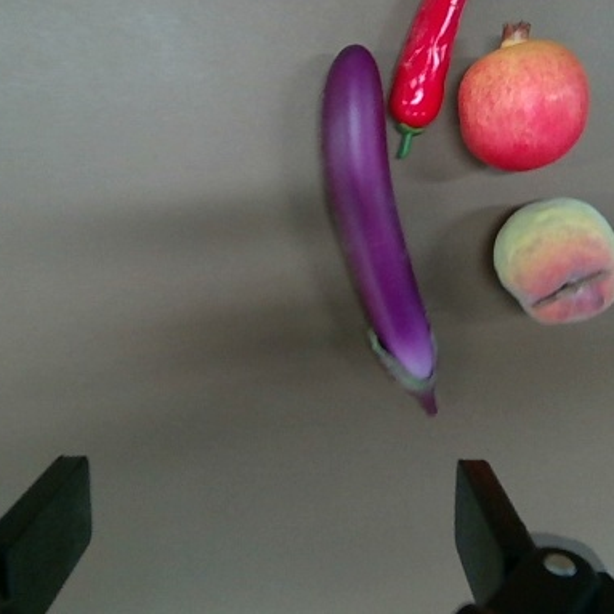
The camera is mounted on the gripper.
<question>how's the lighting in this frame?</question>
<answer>Lighting is a bit dim and uneven, with soft shadows across the grey surface.</answer>
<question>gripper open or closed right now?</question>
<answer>open</answer>
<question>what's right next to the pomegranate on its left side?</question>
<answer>a red chili pepper</answer>
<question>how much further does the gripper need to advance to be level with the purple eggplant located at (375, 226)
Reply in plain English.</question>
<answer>Counting only the direction the gripper points, the purple eggplant located at (375, 226) is ahead of the jaw tips by 8.9 in.</answer>
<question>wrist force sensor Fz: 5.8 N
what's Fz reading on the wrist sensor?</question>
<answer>5.8 N</answer>
